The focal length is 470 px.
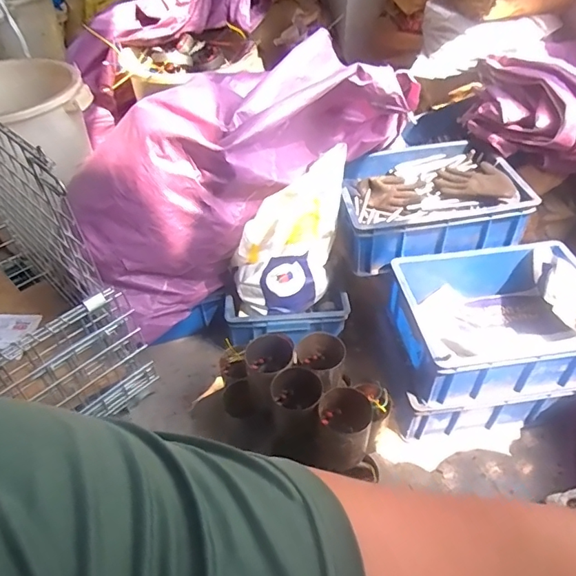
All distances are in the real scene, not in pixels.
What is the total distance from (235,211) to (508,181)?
607 mm

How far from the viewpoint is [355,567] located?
0.658ft

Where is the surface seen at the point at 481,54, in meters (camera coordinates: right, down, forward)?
(0.529, -0.638, 1.292)

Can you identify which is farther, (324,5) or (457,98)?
(324,5)

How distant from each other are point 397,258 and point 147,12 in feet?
3.657

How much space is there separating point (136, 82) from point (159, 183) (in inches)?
23.26

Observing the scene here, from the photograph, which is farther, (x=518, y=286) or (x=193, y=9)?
(x=193, y=9)

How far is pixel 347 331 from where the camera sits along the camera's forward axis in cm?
121.0

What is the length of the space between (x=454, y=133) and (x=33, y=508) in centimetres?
149.8

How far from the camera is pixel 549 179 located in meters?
1.169

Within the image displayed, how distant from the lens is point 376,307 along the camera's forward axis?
1.154 metres

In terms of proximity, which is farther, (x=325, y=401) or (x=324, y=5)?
(x=324, y=5)

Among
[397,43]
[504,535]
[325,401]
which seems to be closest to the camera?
[504,535]

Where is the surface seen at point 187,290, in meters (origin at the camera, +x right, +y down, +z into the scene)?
(-0.227, 0.005, 1.062)

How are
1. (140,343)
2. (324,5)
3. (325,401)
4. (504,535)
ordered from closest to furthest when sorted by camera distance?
(504,535), (325,401), (140,343), (324,5)

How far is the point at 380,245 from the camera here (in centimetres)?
100.5

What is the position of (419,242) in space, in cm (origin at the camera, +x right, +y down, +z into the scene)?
(28.2, -9.9, 101.6)

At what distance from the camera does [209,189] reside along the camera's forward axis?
35.27 inches

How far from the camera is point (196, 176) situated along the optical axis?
0.879 metres

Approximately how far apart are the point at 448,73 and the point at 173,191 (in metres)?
0.918

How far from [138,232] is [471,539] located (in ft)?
2.890

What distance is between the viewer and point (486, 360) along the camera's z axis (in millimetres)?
847

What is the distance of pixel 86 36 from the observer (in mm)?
1375
